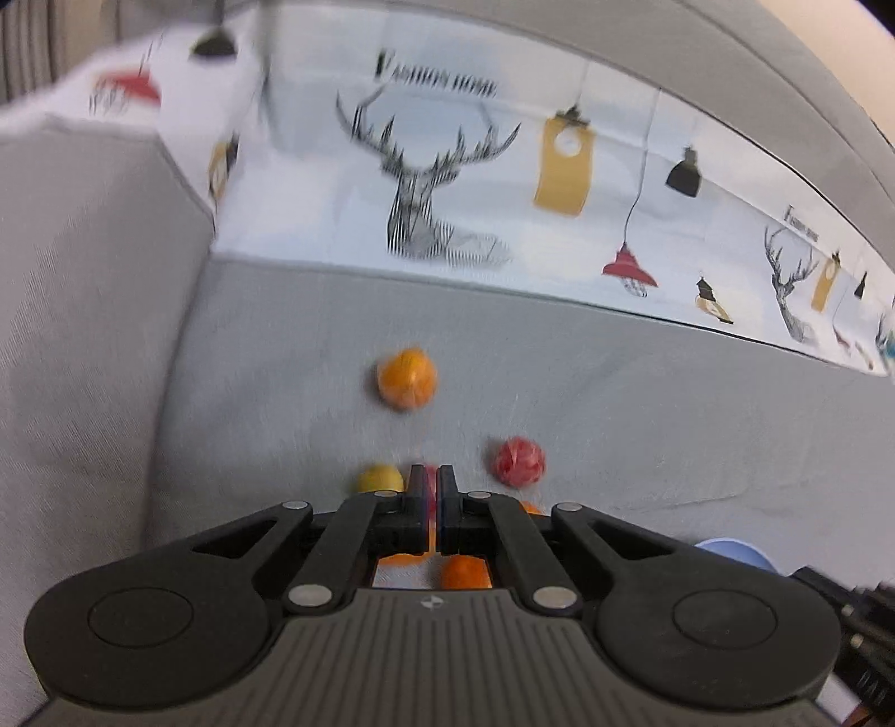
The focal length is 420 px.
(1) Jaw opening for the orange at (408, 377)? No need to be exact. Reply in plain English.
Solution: The orange at (408, 377) is approximately 4 centimetres in width.
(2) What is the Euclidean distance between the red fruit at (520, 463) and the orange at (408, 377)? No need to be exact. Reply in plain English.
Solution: Measured in 3D, the distance from the red fruit at (520, 463) to the orange at (408, 377) is 9 centimetres.
